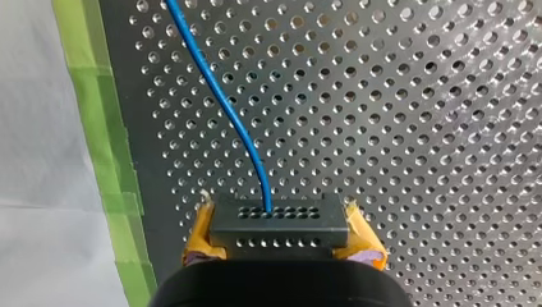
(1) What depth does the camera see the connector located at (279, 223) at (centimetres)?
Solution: Roughly 12.5 centimetres.
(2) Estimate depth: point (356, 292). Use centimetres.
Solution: Roughly 8.1 centimetres.
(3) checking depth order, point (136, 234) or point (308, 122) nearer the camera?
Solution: Point (308, 122).
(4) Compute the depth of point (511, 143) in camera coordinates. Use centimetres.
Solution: Roughly 31.8 centimetres.
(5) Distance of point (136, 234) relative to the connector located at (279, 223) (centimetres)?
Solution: Roughly 33.2 centimetres.
